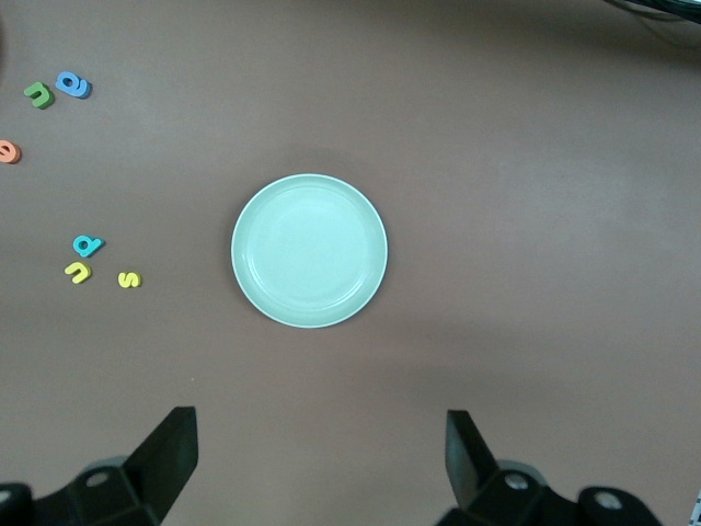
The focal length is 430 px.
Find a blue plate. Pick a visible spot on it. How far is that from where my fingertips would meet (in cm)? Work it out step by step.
Where the fingertips would meet: at (325, 419), depth ~ 16.4 cm
Blue plate: at (310, 238), depth ~ 56.1 cm
Ahead = object depth - fingertip depth = 56.1 - 16.4 = 39.7 cm
Right of the fingertips ~ -4.6 cm
Down from the fingertips ~ -9.5 cm
Distance = sqrt(ahead**2 + right**2 + down**2) = sqrt(39.7**2 + (-4.6)**2 + (-9.5)**2) = 41.1 cm
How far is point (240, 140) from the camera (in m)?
0.538
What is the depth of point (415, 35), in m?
0.540
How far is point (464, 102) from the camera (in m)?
0.558
